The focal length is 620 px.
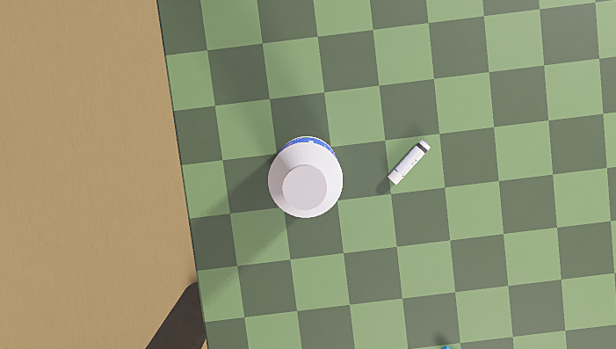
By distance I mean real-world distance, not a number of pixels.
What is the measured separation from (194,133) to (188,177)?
3.9 centimetres

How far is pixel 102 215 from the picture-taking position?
1.39 meters

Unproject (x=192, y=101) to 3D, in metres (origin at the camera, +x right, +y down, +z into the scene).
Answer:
(-0.100, -0.063, 0.538)

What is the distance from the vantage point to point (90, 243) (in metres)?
1.40

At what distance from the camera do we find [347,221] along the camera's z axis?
550 millimetres

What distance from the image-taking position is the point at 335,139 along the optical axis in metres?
0.54

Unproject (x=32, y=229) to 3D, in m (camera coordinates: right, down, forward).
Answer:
(-0.618, 0.123, 1.397)

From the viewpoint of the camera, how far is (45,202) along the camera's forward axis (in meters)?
1.39

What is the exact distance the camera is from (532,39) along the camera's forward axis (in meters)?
0.53

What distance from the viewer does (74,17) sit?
134.1cm

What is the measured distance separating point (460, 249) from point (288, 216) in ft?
0.51

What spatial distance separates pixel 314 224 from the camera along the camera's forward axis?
1.805 feet

